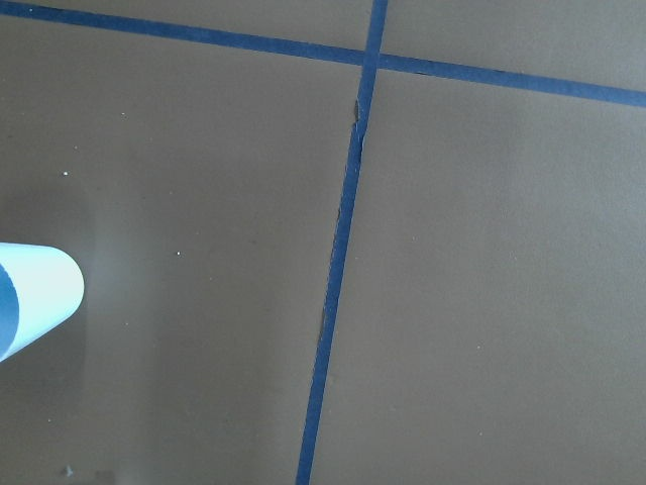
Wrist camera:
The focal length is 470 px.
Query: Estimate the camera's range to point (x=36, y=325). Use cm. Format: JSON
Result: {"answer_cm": 27.8}
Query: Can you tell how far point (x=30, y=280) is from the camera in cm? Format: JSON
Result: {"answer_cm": 27.3}
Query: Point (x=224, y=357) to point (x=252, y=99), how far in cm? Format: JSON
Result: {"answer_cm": 18.7}
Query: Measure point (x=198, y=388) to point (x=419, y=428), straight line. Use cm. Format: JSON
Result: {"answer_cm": 16.5}
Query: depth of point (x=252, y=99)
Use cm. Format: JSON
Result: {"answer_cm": 33.0}
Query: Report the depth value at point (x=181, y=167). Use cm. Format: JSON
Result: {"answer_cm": 33.5}
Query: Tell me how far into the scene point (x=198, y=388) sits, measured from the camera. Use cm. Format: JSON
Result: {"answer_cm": 34.6}
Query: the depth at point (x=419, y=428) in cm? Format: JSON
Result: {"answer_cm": 34.2}
